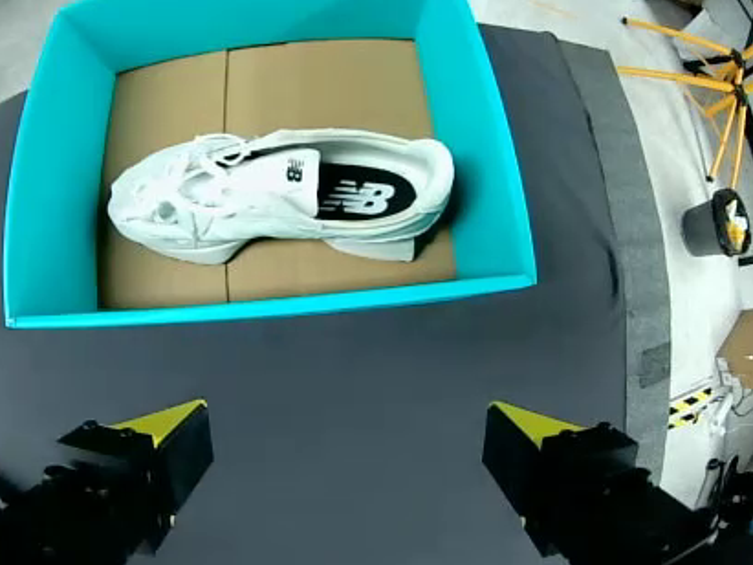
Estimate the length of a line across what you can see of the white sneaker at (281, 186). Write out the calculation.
Physical size ≈ 7.6 cm
Opposite edges: (280, 131), (282, 238)
Apparent size = √((282 - 280)² + (238 - 131)²) = 107 px
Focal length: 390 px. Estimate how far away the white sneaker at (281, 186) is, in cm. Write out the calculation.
Distance = focal length · physical size / apparent size = 390 · 7.6 / 107 = 27.7 cm
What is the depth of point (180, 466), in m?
0.083
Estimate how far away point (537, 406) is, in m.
0.346
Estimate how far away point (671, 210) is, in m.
1.203
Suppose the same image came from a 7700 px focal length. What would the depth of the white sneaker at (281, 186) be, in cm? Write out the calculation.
Distance = focal length · physical size / apparent size = 7700 · 7.6 / 107 = 546.9 cm
